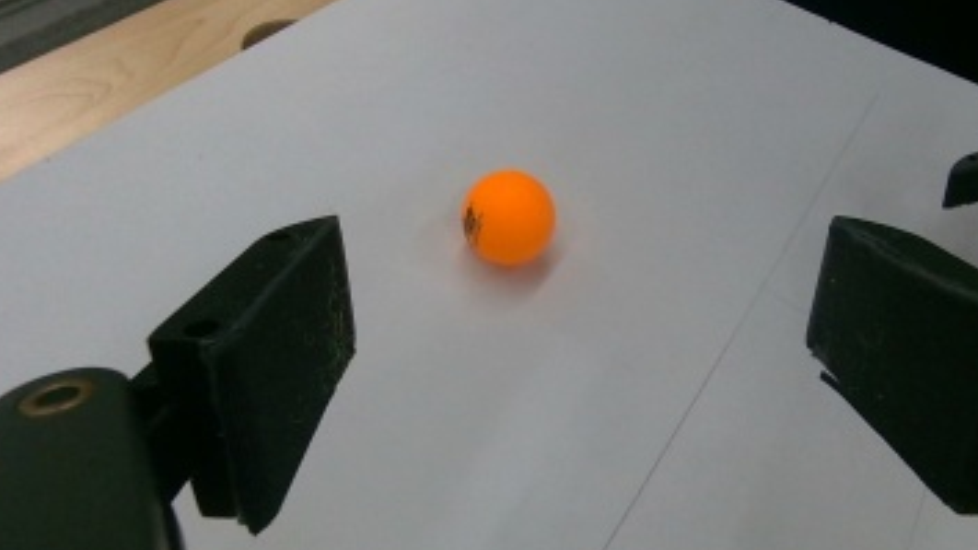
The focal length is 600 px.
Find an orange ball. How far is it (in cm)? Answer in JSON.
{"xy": [509, 214], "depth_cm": 24.0}
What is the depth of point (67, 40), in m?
1.336
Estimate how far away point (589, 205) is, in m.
0.294
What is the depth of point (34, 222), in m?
0.252
